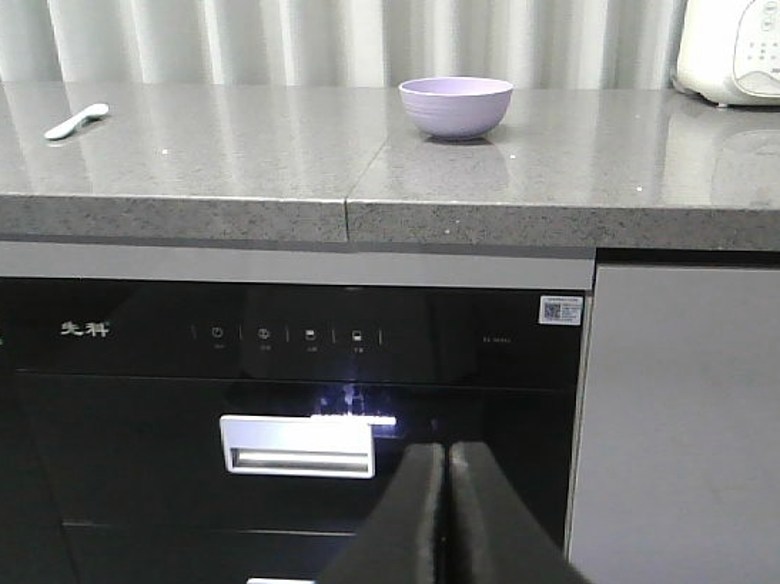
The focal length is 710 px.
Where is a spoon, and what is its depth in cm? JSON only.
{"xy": [77, 123], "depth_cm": 87.3}
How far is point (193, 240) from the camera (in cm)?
65.3
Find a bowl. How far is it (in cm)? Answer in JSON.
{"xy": [455, 106], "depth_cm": 77.4}
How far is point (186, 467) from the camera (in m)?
0.785
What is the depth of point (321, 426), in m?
0.748
